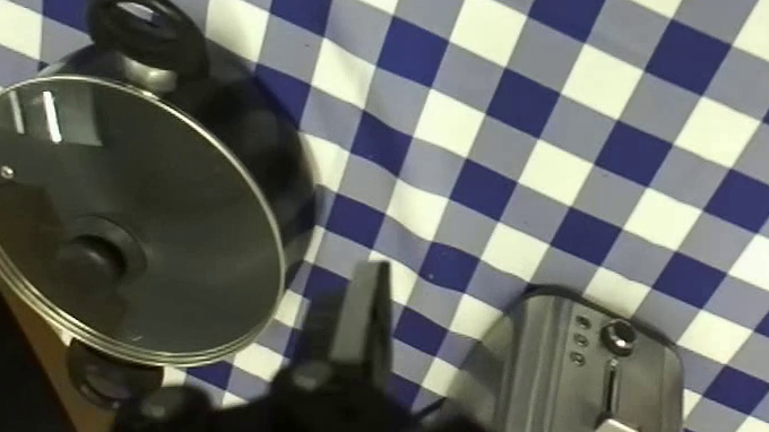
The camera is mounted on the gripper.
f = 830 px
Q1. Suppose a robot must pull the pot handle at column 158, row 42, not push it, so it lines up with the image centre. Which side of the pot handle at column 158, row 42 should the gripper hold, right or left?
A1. right

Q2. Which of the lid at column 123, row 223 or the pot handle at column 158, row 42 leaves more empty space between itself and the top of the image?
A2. the lid

